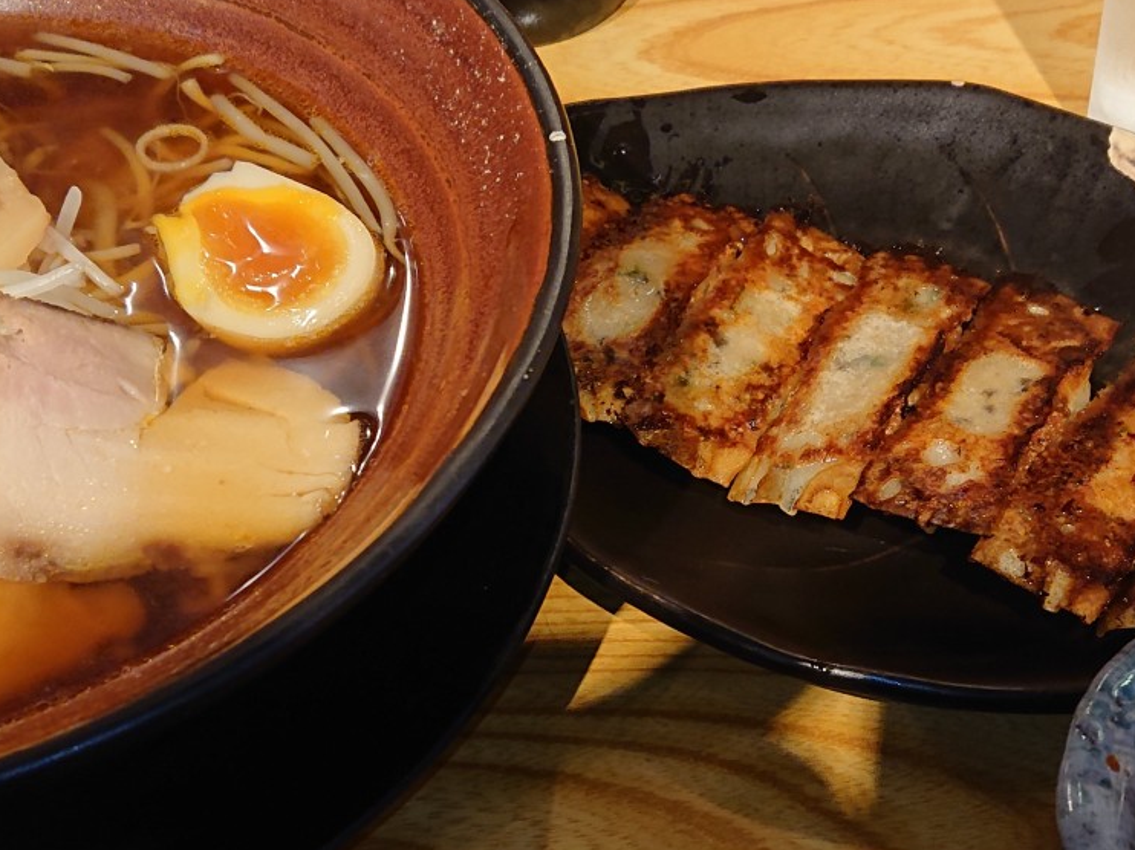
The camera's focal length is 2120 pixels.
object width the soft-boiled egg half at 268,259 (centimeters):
3.8
